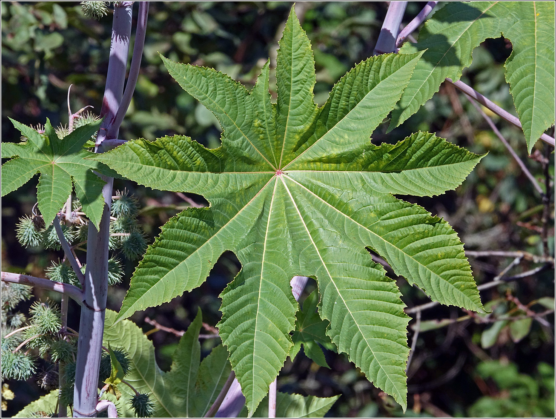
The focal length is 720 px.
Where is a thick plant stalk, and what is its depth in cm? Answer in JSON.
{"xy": [101, 235], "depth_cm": 58.3}
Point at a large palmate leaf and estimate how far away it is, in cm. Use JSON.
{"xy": [304, 212], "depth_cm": 60.2}
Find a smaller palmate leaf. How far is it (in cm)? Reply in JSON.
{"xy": [310, 331], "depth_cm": 69.1}
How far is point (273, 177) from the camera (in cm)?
61.1
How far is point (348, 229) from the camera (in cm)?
58.9
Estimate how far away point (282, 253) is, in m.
0.582
